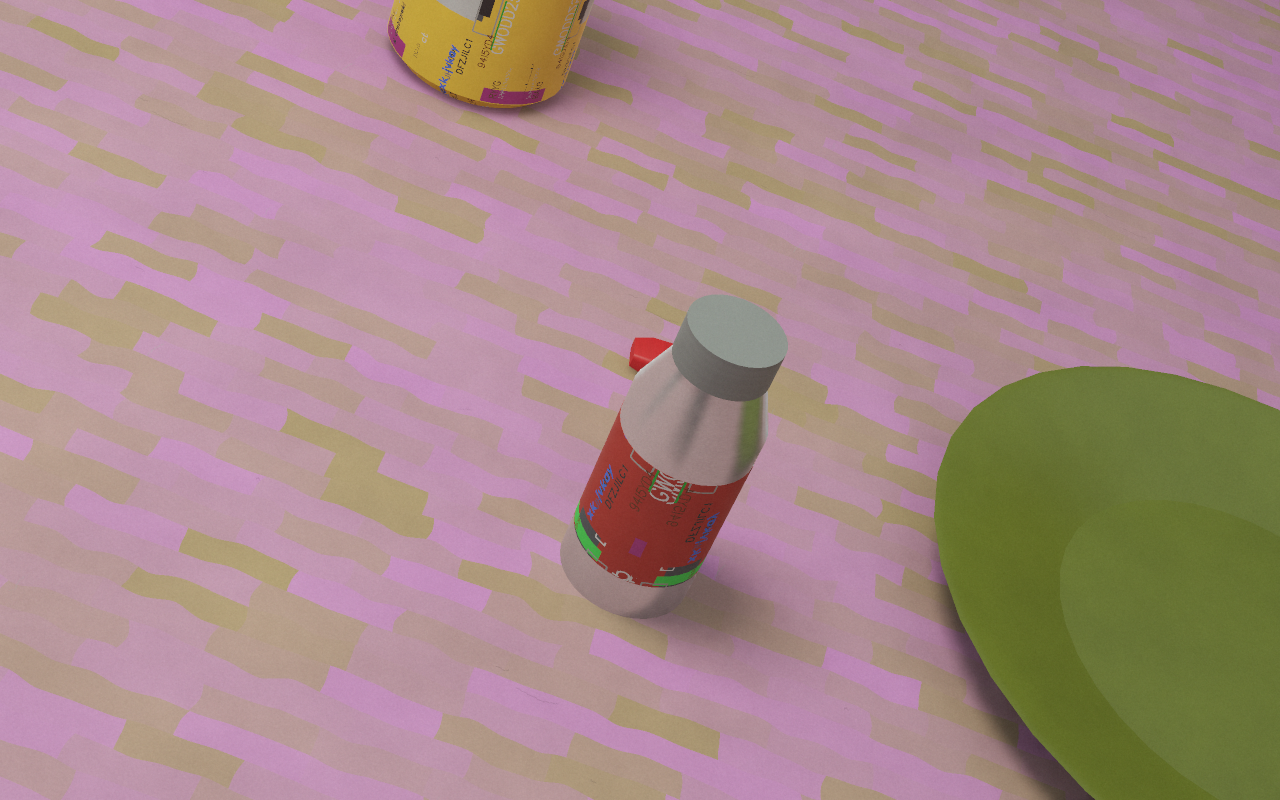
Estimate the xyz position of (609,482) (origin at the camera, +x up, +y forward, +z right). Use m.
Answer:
(-0.024, 0.541, -0.009)

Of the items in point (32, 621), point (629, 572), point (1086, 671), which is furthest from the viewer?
point (1086, 671)

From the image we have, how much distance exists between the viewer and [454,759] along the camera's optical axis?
50.5 cm

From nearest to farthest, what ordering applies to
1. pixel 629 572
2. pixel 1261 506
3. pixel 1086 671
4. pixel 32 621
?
pixel 32 621, pixel 629 572, pixel 1086 671, pixel 1261 506

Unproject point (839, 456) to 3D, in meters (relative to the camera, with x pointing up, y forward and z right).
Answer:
(-0.020, 0.654, 0.070)

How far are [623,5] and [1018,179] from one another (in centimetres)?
19.5

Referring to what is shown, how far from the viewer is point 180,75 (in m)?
0.689

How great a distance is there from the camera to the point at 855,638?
0.590 meters

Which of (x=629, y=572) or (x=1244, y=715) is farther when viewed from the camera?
(x=1244, y=715)

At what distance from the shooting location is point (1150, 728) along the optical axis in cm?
59.8

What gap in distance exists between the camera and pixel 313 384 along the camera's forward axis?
1.947 feet

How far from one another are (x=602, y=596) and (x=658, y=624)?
2.0cm

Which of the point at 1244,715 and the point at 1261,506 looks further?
the point at 1261,506

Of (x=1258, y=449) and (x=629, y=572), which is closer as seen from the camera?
(x=629, y=572)

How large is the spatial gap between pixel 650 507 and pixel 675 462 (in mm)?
19

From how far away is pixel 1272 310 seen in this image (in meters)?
0.827

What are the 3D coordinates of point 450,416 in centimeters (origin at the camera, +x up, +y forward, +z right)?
(-0.5, 60.3, -6.2)

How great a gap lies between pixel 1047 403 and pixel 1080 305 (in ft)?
0.346

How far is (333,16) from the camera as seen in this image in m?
0.752

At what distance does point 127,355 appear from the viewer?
1.889ft

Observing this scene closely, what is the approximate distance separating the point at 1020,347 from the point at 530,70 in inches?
8.80

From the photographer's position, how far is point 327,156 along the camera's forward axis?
683 mm

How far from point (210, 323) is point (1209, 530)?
36.8 centimetres
